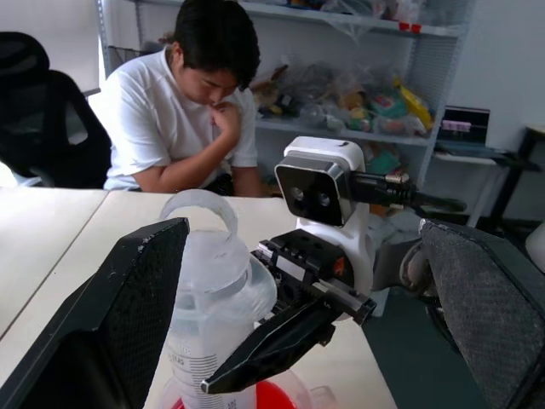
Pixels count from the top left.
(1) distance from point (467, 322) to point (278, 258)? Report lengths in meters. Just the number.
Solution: 0.131
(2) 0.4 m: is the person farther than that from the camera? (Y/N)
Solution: Y
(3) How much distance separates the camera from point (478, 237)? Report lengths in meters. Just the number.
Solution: 0.079
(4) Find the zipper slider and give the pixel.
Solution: Zipper slider not visible
